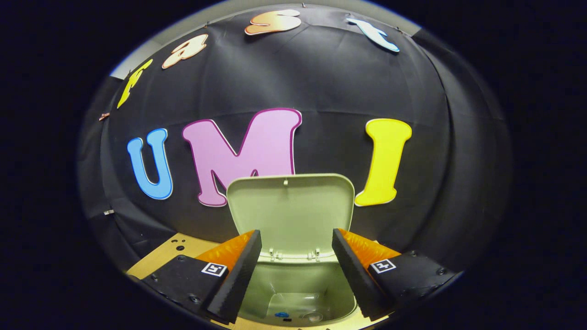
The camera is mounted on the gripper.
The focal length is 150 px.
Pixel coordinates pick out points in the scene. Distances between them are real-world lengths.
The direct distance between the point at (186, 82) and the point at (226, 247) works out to 20.1 in.
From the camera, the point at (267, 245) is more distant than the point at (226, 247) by 4.9 in.
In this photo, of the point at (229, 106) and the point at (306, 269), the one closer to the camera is the point at (306, 269).
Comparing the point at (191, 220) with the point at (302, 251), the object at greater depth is the point at (191, 220).
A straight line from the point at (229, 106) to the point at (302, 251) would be 15.9 in long.
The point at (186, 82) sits 11.3 in from the camera.
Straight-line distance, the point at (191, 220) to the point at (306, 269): 20.6 in.
